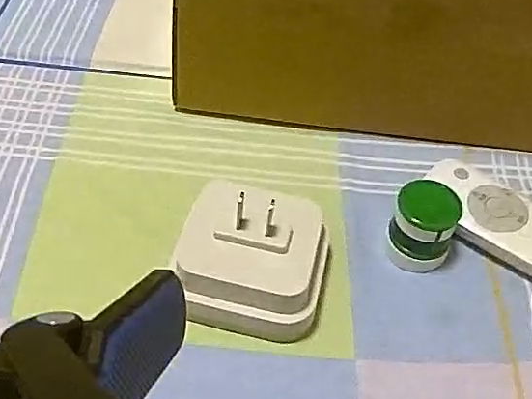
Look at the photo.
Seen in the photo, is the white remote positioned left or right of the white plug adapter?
Right.
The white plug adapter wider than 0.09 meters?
No.
